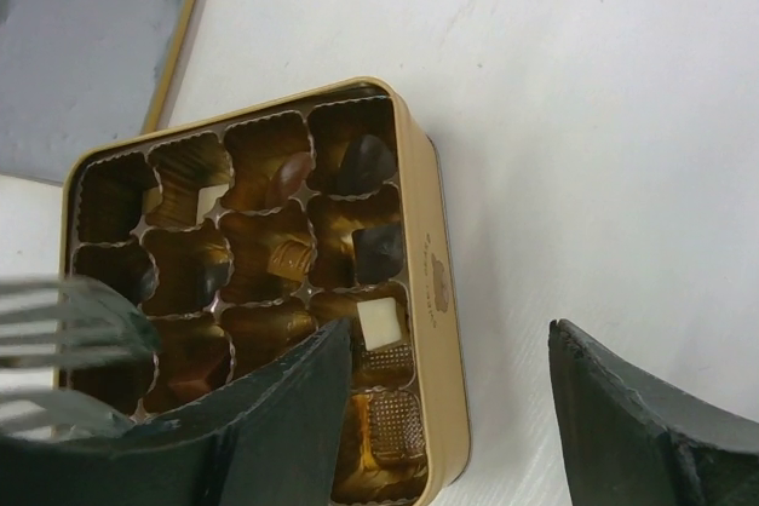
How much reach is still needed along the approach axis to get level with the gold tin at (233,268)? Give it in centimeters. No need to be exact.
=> Approx. 7 cm.
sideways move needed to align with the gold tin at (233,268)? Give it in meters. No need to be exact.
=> For the gold tin at (233,268): 0.10 m to the left.
